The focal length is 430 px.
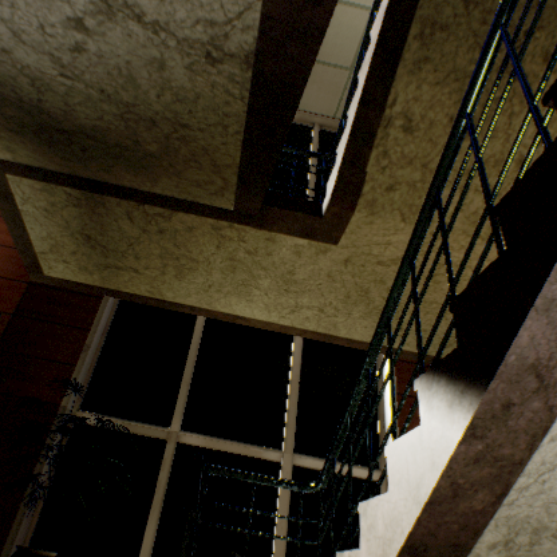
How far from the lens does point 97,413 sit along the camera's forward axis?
4.82 meters

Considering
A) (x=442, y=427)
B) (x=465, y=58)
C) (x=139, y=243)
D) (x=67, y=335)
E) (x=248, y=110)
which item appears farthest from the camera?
(x=67, y=335)

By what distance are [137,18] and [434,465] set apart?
1875mm

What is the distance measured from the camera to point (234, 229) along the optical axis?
14.2 ft

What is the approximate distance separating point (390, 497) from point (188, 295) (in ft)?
13.5

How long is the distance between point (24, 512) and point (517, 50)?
599 centimetres

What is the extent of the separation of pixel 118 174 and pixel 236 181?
112 cm

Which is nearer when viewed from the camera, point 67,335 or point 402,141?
point 402,141

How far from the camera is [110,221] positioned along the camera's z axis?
440 cm

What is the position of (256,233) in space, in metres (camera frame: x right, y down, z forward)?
(-0.25, -0.44, 4.36)

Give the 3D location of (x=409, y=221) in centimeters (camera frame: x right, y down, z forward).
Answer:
(116, -50, 408)

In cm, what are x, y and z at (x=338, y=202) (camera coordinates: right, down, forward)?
(51, -67, 399)

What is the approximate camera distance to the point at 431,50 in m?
3.62

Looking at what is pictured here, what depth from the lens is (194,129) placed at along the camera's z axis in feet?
8.10

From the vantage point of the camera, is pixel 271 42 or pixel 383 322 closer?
pixel 271 42

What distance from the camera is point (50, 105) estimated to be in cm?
248

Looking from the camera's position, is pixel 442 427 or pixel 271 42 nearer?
pixel 442 427

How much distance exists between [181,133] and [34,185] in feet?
7.87

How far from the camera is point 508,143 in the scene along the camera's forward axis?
3.90m

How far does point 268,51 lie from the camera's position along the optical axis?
1.69 meters

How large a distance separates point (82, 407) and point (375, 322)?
3.71 meters

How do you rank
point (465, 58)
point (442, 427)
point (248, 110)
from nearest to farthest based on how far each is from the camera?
point (442, 427) < point (248, 110) < point (465, 58)

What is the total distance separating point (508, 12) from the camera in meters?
1.84
